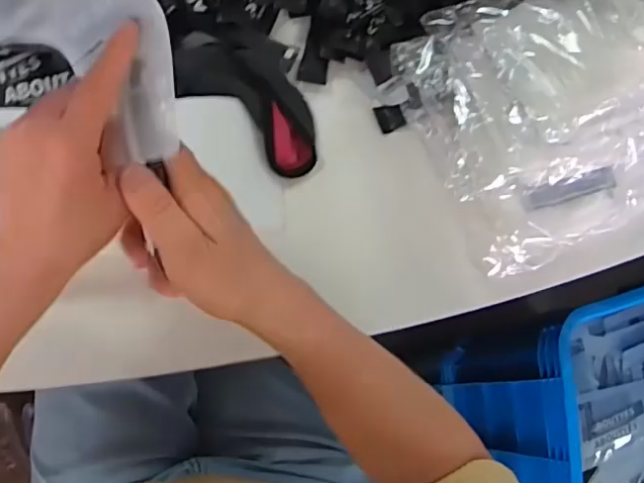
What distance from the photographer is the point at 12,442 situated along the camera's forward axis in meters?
0.648

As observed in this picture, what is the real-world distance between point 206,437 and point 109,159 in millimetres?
338

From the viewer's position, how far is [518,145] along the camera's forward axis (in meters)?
0.426

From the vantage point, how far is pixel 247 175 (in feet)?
1.483

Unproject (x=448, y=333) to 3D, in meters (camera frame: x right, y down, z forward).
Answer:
(0.185, 0.134, 0.860)

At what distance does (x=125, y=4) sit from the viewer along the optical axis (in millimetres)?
292

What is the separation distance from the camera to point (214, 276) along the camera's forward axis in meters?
0.305

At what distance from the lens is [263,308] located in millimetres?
325

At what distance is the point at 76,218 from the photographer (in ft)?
0.951

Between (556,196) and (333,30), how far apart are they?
9.09 inches

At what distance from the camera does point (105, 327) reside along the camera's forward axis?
0.446m

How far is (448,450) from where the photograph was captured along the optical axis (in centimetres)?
39.0

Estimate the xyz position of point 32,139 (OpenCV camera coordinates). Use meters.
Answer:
(-0.136, -0.047, 0.262)

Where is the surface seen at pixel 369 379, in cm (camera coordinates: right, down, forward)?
(3.1, 8.5, 36.9)
